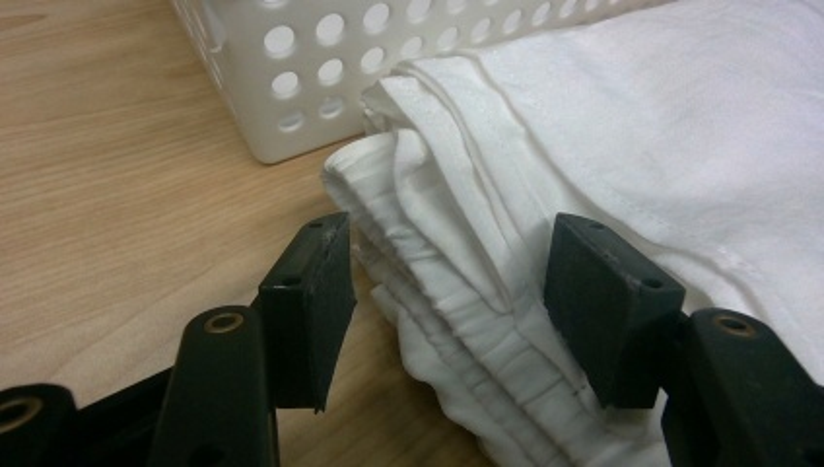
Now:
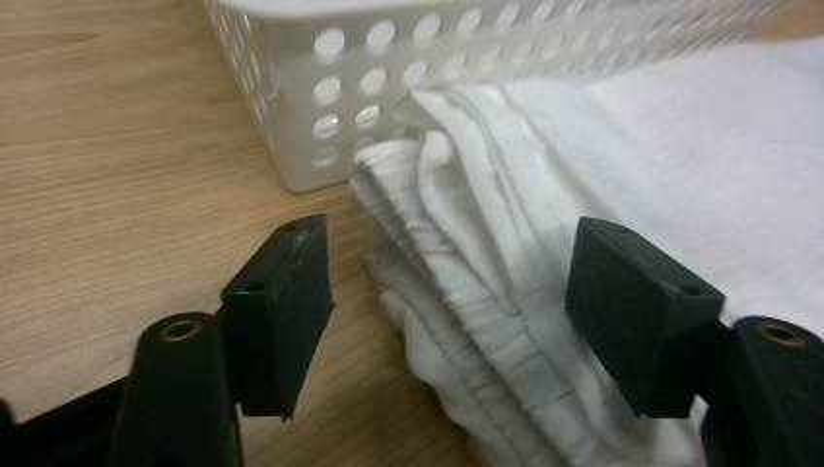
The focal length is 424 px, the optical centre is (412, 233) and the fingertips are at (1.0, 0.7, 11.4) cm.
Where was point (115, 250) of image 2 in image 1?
[78, 235]
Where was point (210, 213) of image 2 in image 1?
[177, 190]
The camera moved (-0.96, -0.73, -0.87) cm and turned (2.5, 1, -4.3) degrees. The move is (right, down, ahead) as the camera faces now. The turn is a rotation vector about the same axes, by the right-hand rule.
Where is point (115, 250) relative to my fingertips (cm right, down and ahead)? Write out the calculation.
Match in image 1: (78, 235)
Lens distortion: small
Without the rotation = (78, 235) rotated by (-2.5, -1, 4.3) degrees = (66, 228)
Parallax in x = 66 − 115 = -49 px
Pixels from centre = 66 − 412 = -346 px
Depth = (focal length × move right − pixels from centre × move ahead) / parallax = (424 × (-0.96) − (-346) × (-0.87)) / (-49) = (-407.04 − 301.02) / (-49) = -708.06 / (-49) = 14.5 cm
Right of the camera = (x − centre x) × depth / focal length = (115 − 412) × 14.5 / 424 = -10.2 cm
Down from the camera = (y − centre y) × depth / focal length = (250 − 233) × 14.5 / 424 = 0.6 cm
From the fingertips = (right, down, depth) − fingertips = (-10.2, 0.6, 14.5) − (1.0, 0.7, 11.4) = (-11.2, -0.1, 3.1) cm
If I closed now, would that point be between the fingertips? no
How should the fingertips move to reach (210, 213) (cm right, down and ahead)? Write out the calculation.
Match in image 1: (177, 190)
Lens distortion: small
Without the rotation = (177, 190) rotated by (-2.5, -1, 4.3) degrees = (172, 190)
Parallax in x = 172 − 210 = -38 px
Pixels from centre = 172 − 412 = -240 px
Depth = (focal length × move right − pixels from centre × move ahead) / parallax = (424 × (-0.96) − (-240) × (-0.87)) / (-38) = (-407.04 − 208.8) / (-38) = -615.84 / (-38) = 16.2 cm
Right of the camera = (x − centre x) × depth / focal length = (210 − 412) × 16.2 / 424 = -7.7 cm
Down from the camera = (y − centre y) × depth / focal length = (213 − 233) × 16.2 / 424 = -0.8 cm
From the fingertips = (right, down, depth) − fingertips = (-7.7, -0.8, 16.2) − (1.0, 0.7, 11.4) = (-8.7, -1.5, 4.8) cm
If I closed now, would that point be between the fingertips? no
